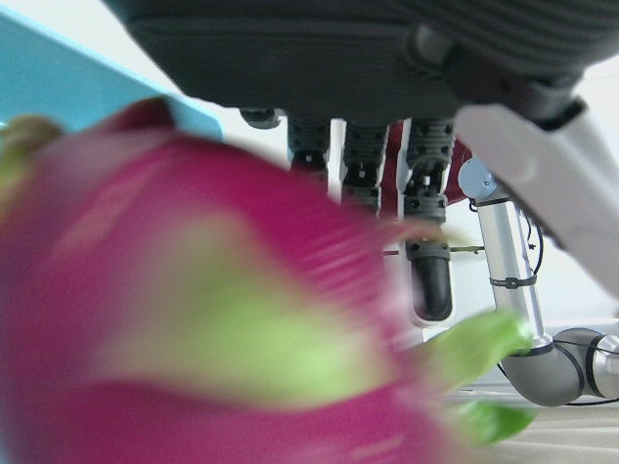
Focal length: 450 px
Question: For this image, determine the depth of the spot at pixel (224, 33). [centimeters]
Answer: ~7.8 centimeters

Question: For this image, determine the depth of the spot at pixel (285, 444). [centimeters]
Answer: ~10.2 centimeters

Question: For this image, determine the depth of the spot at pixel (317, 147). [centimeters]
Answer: ~18.3 centimeters

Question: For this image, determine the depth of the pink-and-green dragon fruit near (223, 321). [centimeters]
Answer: ~9.3 centimeters

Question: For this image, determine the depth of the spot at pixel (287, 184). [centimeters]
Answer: ~11.7 centimeters

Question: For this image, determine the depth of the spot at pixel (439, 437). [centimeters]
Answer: ~12.1 centimeters

